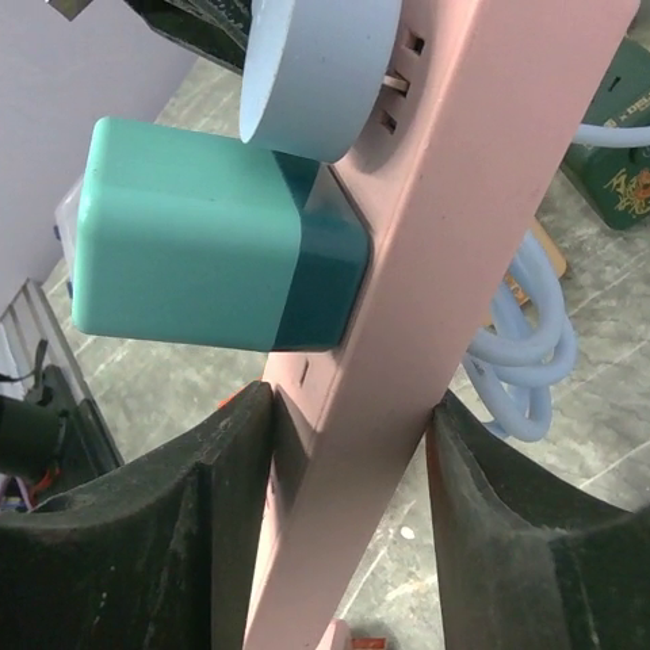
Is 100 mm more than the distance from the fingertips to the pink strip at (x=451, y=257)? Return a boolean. true
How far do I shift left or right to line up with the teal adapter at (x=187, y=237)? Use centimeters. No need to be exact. The side-to-side move that centers the gripper on the teal adapter at (x=187, y=237) is 2 cm left.
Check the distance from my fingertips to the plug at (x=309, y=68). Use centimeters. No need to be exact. Measured at the fingertips, my distance to the plug at (x=309, y=68) is 8 cm.
